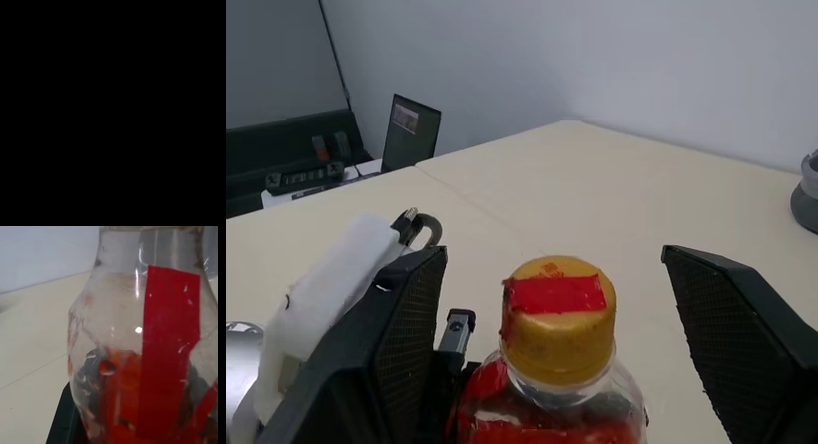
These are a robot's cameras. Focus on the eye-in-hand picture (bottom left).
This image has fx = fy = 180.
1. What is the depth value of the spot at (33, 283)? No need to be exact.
Approx. 582 millimetres.
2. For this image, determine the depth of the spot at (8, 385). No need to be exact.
Approx. 212 millimetres.
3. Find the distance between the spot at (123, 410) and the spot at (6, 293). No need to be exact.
Approx. 588 millimetres.
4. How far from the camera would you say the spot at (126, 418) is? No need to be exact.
Approx. 52 millimetres.
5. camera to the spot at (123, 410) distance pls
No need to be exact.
Approx. 55 millimetres.
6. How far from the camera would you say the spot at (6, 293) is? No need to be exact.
Approx. 534 millimetres.
